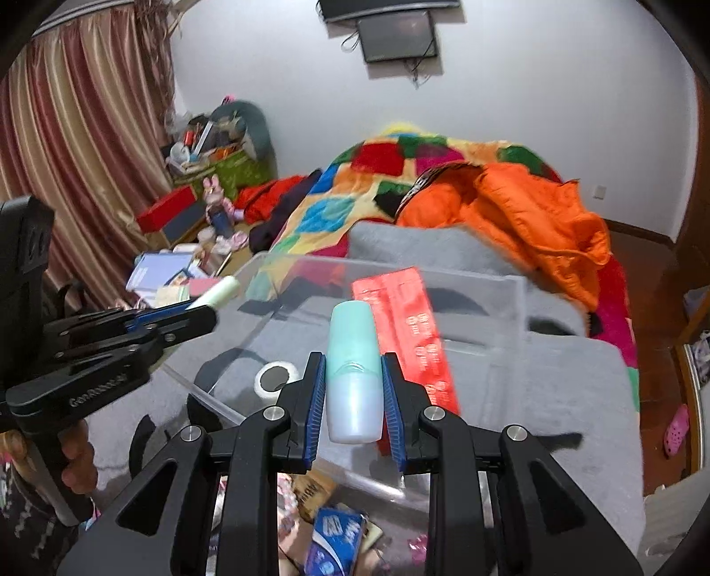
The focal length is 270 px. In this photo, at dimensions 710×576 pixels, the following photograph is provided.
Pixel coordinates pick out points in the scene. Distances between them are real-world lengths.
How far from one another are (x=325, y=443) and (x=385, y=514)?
0.070 metres

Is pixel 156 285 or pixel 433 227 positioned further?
pixel 156 285

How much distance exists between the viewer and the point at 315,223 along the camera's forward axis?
2.067ft

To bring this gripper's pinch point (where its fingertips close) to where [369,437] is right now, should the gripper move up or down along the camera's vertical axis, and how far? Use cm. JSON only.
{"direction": "down", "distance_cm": 2.0}

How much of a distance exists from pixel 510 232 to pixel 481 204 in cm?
6.9

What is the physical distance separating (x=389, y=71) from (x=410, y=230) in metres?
1.399

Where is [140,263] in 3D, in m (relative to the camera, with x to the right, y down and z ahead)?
(-0.778, -0.113, 0.798)

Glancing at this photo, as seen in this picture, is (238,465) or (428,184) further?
(428,184)

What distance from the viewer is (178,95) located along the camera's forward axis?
1.422 metres

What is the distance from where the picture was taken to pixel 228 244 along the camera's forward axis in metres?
1.010

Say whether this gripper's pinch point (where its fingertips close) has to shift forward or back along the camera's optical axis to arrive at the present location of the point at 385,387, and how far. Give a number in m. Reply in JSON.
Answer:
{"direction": "back", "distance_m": 0.026}

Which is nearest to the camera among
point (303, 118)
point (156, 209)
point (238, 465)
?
point (238, 465)

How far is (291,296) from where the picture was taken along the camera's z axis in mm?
303

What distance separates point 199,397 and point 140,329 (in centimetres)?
6.0

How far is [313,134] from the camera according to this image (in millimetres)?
1563

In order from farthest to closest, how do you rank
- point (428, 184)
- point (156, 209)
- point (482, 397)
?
point (156, 209), point (428, 184), point (482, 397)

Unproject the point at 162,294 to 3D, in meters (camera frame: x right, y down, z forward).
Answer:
(-0.584, 0.001, 0.712)

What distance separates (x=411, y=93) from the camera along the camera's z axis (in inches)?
47.59

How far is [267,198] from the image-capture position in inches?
44.56

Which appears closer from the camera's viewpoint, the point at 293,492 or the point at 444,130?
the point at 293,492

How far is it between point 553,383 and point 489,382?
0.059 metres

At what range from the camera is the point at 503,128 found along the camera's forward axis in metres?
1.162

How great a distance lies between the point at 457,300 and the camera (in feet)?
0.686

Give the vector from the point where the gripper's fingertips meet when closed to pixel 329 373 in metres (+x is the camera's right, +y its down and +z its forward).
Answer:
(-0.010, -0.002, -0.014)

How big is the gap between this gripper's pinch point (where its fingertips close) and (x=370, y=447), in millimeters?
88

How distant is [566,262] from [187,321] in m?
0.406

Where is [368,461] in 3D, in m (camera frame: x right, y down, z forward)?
(0.013, 0.117, 0.166)
